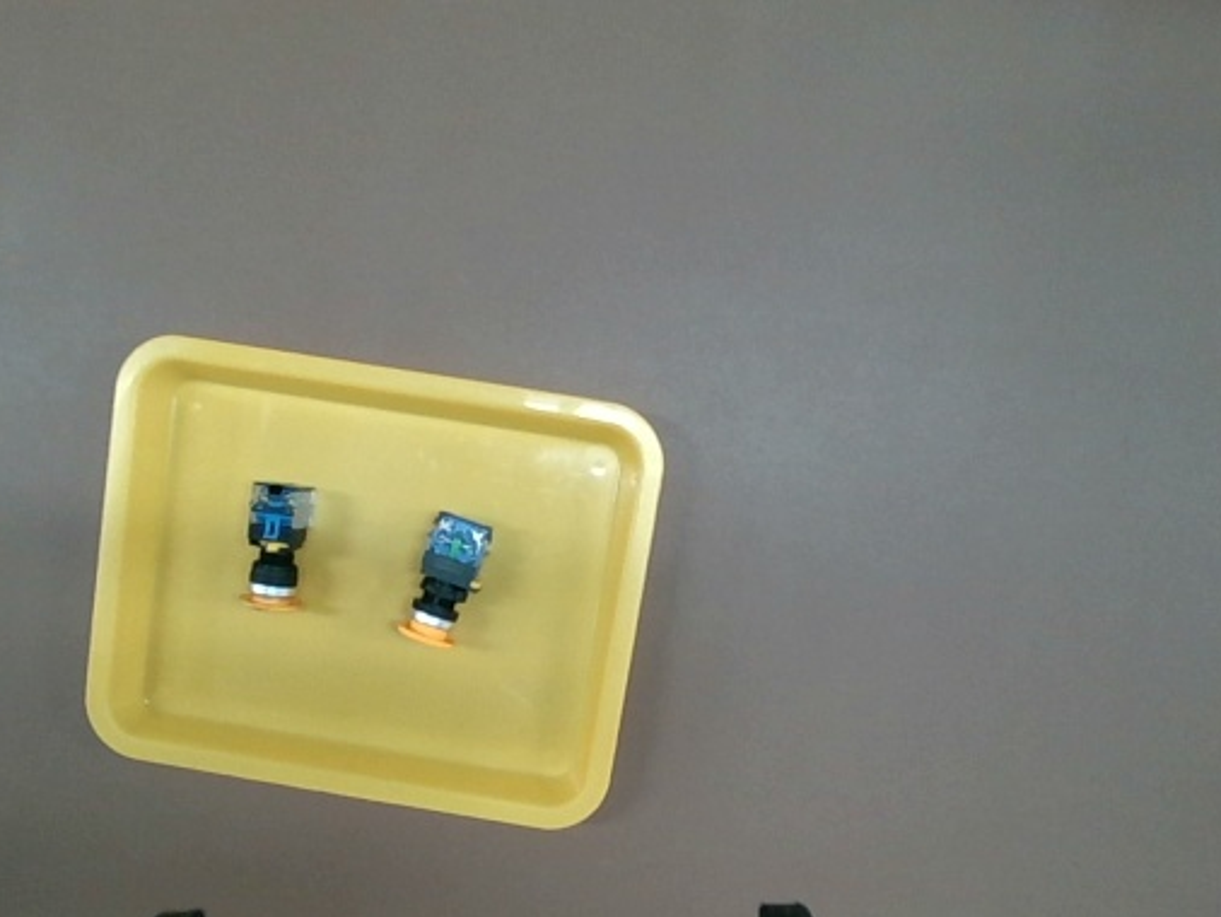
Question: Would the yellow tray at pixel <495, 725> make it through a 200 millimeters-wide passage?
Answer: No

